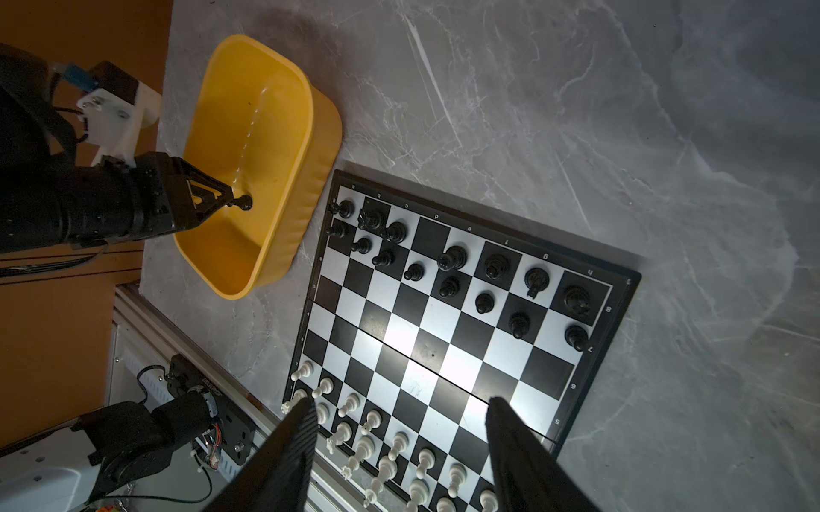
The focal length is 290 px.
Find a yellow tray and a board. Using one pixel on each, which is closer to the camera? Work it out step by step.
Yellow tray: at (266, 125), depth ≈ 36.2 cm
Board: at (405, 347), depth ≈ 28.6 cm
Comparison: 28.6 < 36.2
Answer: board
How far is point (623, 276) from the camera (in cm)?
20.8
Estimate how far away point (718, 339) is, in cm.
20.1
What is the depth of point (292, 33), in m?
0.342
